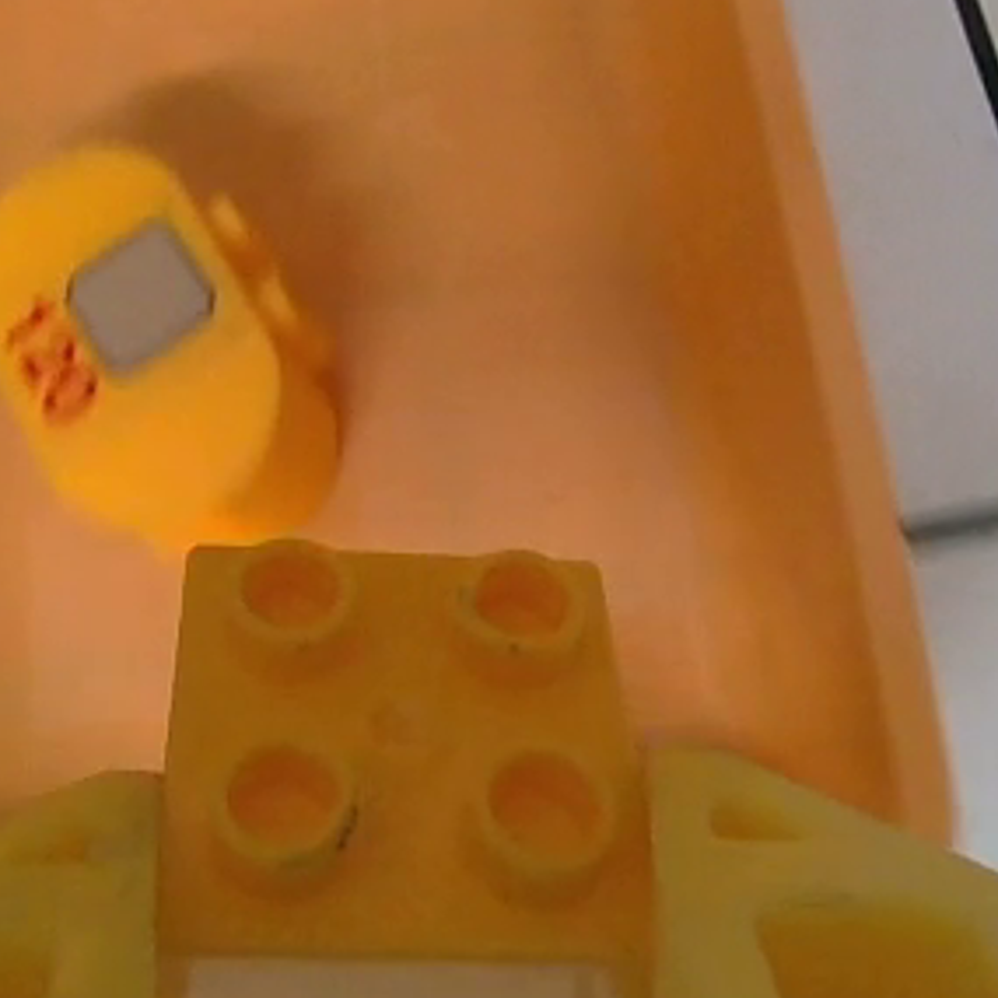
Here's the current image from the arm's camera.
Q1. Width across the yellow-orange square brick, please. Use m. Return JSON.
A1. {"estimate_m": 0.029}

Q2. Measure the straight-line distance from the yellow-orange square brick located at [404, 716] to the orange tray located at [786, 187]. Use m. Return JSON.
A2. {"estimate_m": 0.092}

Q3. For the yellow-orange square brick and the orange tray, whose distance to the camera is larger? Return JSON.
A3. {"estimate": "orange tray"}

